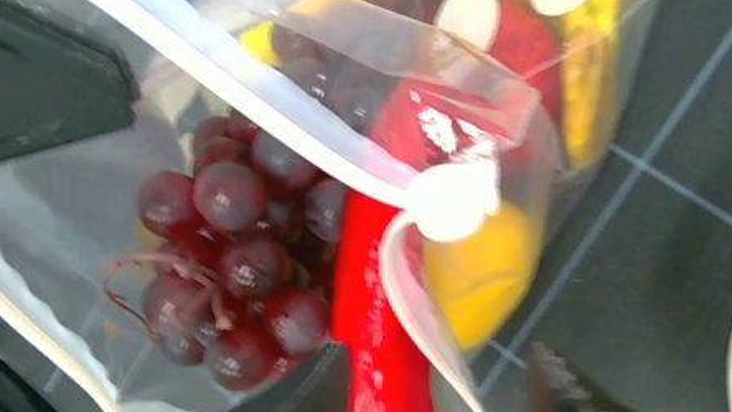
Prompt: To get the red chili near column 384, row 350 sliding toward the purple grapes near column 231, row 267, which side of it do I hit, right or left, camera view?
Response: right

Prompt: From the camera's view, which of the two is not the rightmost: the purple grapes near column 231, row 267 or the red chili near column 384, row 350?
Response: the purple grapes

